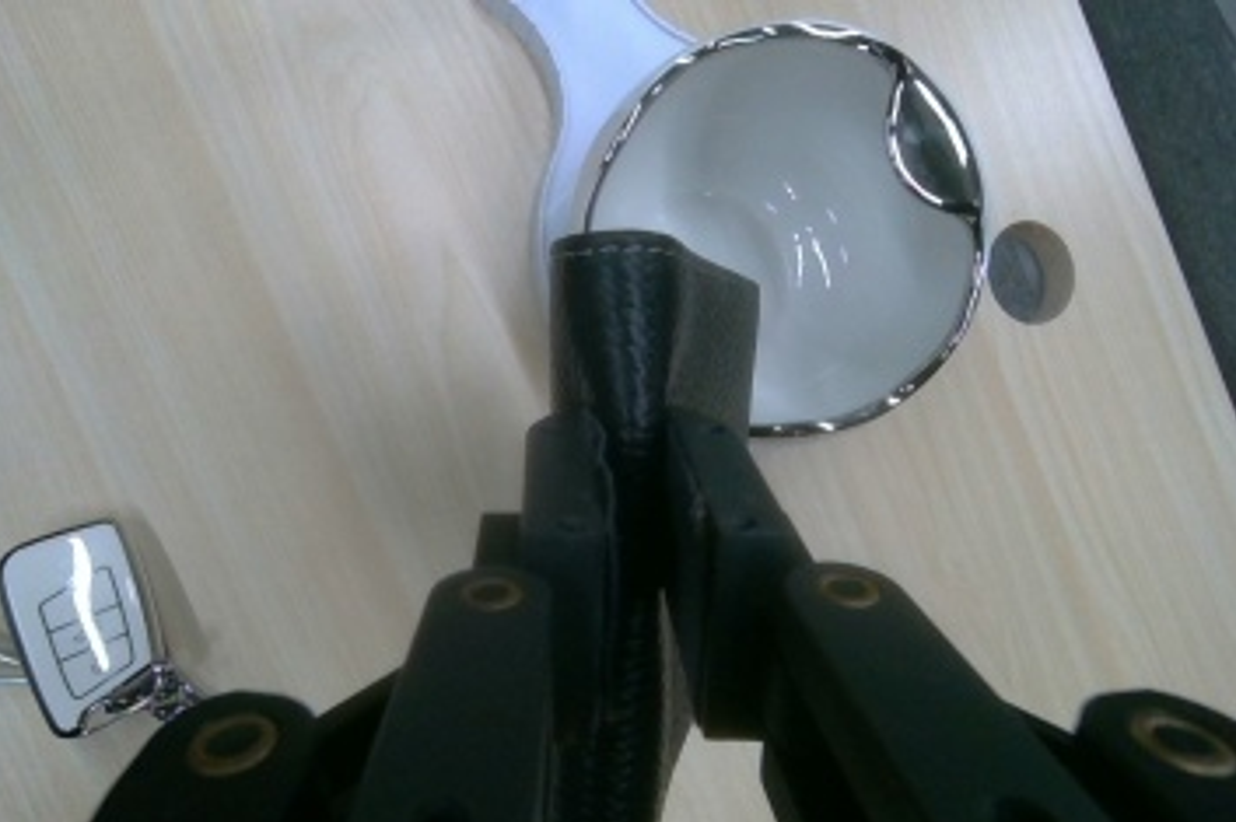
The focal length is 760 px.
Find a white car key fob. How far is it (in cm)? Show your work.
Pixel: (75, 585)
Endpoints: (45, 535), (123, 711)
Span in pixels = √((123 - 45)² + (711 - 535)²) = 193 px
Actual span ≈ 6.4 cm
Depth = focal length × actual span / span in pixels = 760 × 6.4 / 193 = 25.2 cm
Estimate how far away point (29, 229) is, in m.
0.274
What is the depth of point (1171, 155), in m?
1.153
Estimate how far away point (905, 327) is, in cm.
25.6
